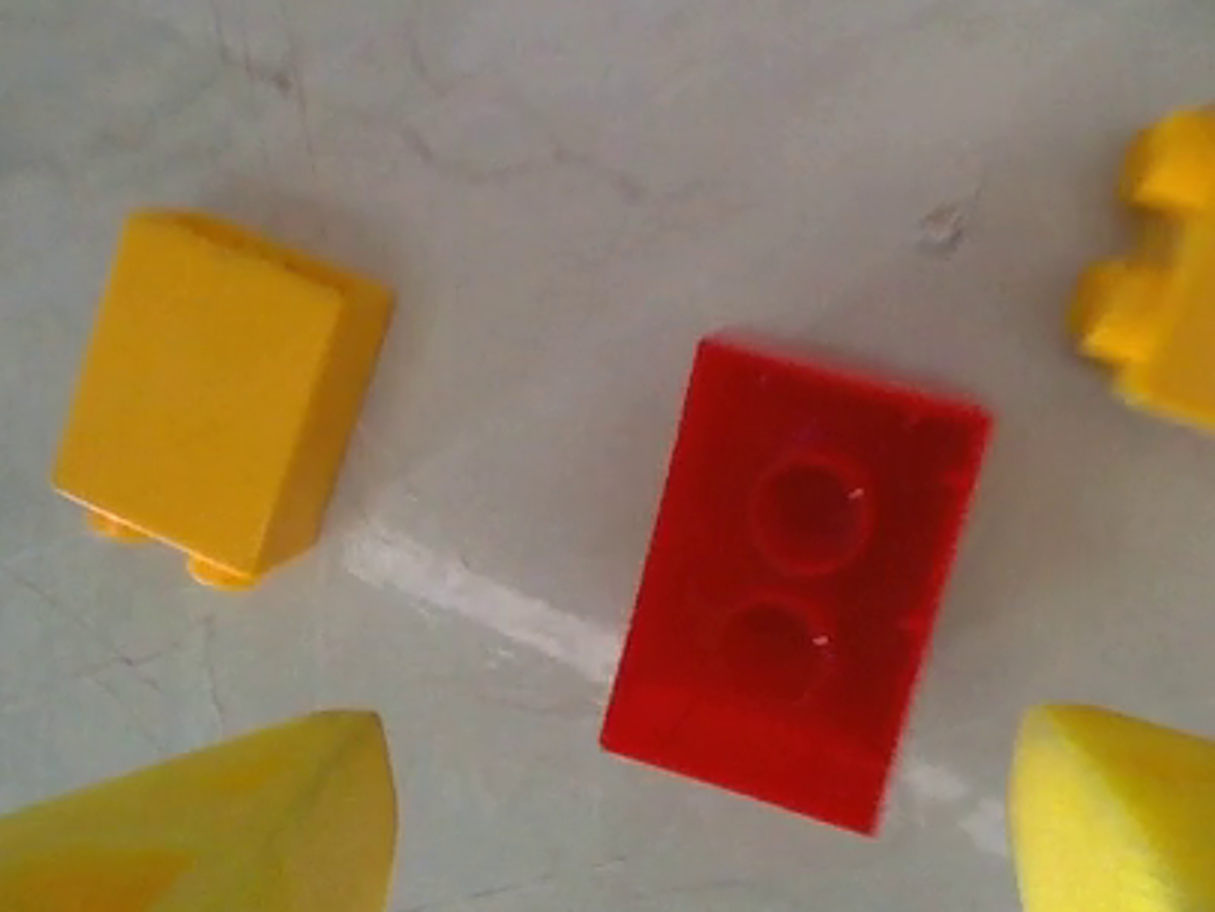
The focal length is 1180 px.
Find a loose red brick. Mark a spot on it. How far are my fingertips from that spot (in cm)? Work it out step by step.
Where the fingertips would meet: pixel (697, 769), depth ≈ 9.3 cm
Loose red brick: pixel (799, 574), depth ≈ 12.7 cm
Ahead = object depth - fingertip depth = 12.7 - 9.3 = 3.4 cm
Right of the fingertips ≈ 1.2 cm
Down from the fingertips ≈ -0.8 cm
Straight-line distance = √(ahead² + right² + down²) = √(3.4² + 1.2² + (-0.8)²) = 3.7 cm
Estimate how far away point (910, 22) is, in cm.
14.1
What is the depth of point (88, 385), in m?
0.148
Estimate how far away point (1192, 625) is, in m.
0.140
